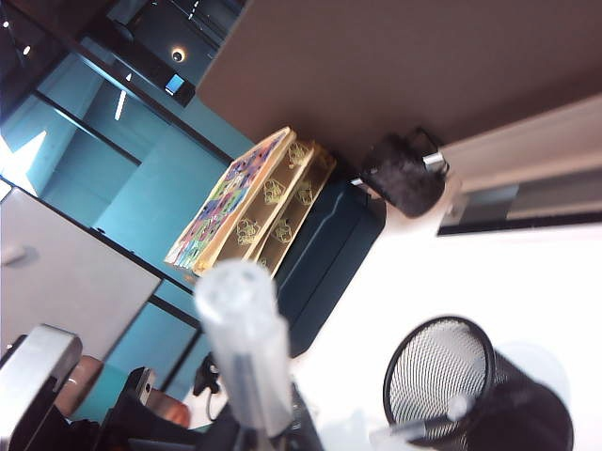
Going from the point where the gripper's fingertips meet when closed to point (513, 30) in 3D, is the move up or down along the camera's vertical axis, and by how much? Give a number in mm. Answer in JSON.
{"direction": "up", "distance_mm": 216}

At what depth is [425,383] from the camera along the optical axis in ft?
1.04

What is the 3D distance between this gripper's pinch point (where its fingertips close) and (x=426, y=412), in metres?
0.23

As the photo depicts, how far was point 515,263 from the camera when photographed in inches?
16.48

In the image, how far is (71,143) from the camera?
4507 mm

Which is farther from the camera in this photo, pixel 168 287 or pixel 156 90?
pixel 156 90

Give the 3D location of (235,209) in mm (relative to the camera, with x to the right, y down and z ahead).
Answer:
(-105, -22, 630)

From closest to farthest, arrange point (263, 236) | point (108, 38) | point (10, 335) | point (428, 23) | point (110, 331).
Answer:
1. point (428, 23)
2. point (263, 236)
3. point (10, 335)
4. point (110, 331)
5. point (108, 38)

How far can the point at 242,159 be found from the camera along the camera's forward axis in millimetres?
870

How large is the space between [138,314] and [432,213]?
7.315 feet

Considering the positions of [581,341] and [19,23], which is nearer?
[581,341]

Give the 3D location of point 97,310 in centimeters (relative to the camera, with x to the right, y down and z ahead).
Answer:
(-112.5, 46.6, 231.4)

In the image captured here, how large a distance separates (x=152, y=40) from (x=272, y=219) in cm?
470.3

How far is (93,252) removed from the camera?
7.717ft

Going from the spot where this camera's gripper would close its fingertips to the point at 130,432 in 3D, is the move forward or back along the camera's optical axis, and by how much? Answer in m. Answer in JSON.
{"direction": "forward", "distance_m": 0.153}

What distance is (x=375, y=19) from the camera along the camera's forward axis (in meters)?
0.46

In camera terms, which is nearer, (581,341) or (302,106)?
(581,341)

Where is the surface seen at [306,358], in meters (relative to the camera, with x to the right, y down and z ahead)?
(0.000, 0.194, 0.616)

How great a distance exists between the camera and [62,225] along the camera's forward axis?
2.29m

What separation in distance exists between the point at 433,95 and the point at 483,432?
14.58 inches

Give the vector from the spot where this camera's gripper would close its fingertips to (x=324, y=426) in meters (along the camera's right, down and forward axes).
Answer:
(0.029, 0.198, 0.403)

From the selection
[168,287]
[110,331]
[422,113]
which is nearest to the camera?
[422,113]

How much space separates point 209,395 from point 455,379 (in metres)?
0.61

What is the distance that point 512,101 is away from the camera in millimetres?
469

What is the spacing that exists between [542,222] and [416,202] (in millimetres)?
189

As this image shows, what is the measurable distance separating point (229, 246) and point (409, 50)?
0.35 meters

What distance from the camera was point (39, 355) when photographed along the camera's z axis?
208 millimetres
